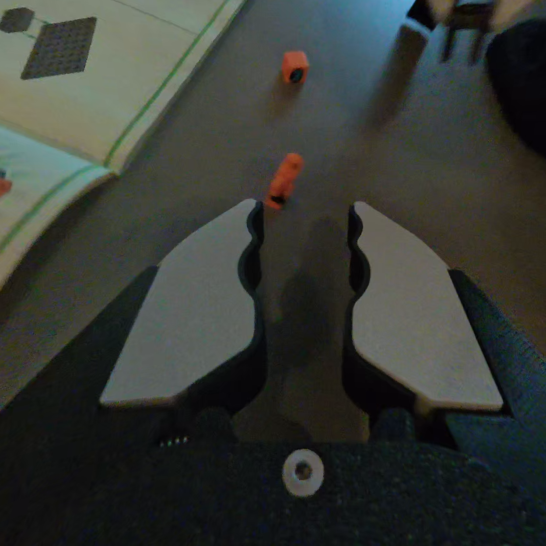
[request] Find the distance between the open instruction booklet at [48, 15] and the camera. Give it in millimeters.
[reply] 188
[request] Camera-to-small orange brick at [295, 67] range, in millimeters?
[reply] 190
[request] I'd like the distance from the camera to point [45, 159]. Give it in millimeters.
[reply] 153
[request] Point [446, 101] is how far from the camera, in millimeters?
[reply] 214
